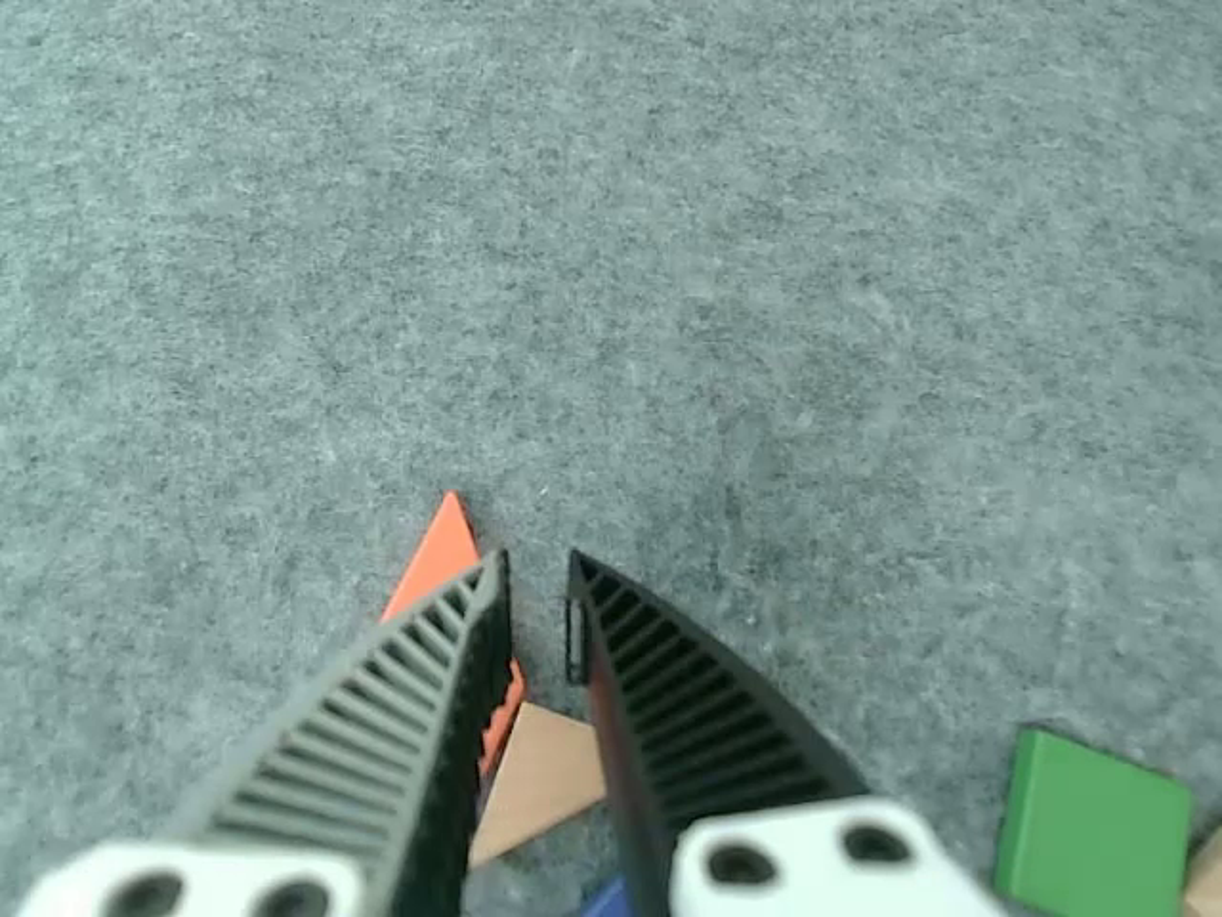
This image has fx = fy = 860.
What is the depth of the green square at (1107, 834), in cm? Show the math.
Physical span: about 3.8 cm
Edges: (1007, 815), (1185, 849)
Span in pixels = sqrt((1185 - 1007)^2 + (849 - 815)^2) = 181 px
Distance = focal length * physical span / span in pixels = 860 * 3.8 / 181 = 18.1 cm
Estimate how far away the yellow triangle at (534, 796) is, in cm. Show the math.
Physical span: about 1.8 cm
Edges: (495, 782), (578, 812)
Span in pixels = sqrt((578 - 495)^2 + (812 - 782)^2) = 88 px
Distance = focal length * physical span / span in pixels = 860 * 1.8 / 88 = 17.6 cm
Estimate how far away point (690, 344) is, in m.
0.228
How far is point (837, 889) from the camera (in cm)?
7.0
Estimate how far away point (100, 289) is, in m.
0.218
